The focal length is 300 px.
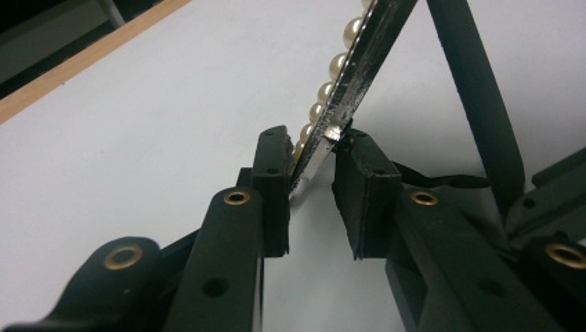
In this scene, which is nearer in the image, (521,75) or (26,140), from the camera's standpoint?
(521,75)

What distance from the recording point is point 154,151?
8.39 inches

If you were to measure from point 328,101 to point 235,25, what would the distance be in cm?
29.0

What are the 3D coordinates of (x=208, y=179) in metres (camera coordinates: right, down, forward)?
(-0.053, 0.009, 0.189)

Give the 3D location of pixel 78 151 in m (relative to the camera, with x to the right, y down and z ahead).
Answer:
(-0.162, -0.011, 0.225)

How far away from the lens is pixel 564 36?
235 millimetres

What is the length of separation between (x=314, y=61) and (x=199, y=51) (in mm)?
121

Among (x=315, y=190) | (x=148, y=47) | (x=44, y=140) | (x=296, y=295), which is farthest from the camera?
(x=148, y=47)

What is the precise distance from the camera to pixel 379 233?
0.085m

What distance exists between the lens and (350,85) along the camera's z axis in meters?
0.080

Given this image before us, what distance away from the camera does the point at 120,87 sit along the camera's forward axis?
0.903 feet

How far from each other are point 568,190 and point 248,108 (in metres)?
0.189

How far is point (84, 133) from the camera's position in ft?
0.781

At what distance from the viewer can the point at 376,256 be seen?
8.8 centimetres

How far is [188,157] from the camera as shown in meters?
0.204

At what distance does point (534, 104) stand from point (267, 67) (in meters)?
0.199

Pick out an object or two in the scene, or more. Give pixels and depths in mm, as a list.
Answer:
- pearl-edged headband (360, 53): 74 mm

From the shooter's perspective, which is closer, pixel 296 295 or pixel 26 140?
pixel 296 295
